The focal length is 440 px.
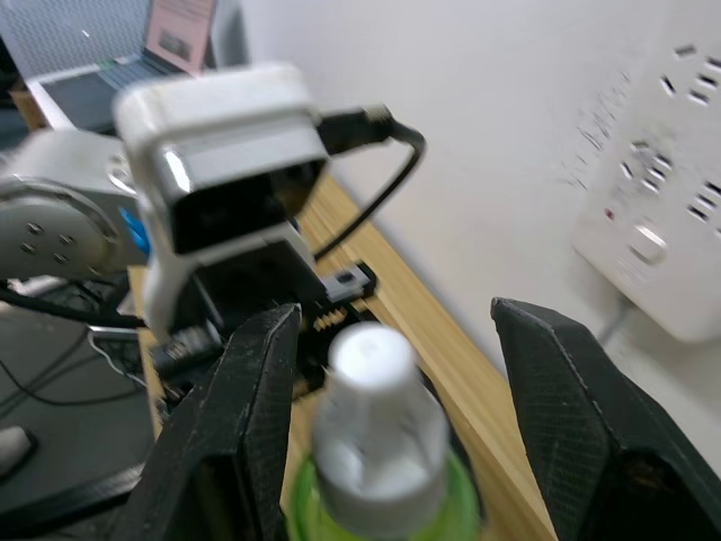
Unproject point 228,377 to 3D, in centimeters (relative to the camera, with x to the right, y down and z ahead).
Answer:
(-2.2, 1.8, 7.4)

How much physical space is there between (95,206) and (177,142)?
109 mm

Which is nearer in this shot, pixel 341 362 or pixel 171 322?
pixel 341 362

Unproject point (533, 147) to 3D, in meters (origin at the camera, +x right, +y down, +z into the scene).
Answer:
(0.110, -0.078, 0.281)

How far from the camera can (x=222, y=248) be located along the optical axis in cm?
13.7

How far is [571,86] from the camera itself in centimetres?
24.1

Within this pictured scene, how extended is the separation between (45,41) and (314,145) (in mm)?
1220

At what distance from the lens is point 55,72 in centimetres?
101.6

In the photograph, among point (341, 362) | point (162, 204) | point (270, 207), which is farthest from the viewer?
point (270, 207)

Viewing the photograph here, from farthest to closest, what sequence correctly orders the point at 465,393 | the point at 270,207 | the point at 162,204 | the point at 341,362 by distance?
the point at 465,393 > the point at 270,207 > the point at 162,204 > the point at 341,362

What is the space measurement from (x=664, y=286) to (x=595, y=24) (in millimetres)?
133

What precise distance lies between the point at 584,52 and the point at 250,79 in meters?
0.20

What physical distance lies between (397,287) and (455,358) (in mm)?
103

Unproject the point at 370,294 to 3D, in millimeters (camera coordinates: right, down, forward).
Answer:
(3, 10, 161)

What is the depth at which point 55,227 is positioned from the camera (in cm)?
17.9

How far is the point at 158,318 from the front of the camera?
155 mm

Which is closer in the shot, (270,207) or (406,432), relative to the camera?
(406,432)

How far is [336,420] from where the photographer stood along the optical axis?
0.08 m

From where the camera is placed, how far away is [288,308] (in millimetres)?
104

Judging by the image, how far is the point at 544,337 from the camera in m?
0.08

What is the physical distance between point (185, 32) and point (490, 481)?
89.1 cm

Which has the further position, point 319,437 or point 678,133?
point 678,133

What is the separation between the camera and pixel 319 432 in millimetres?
88
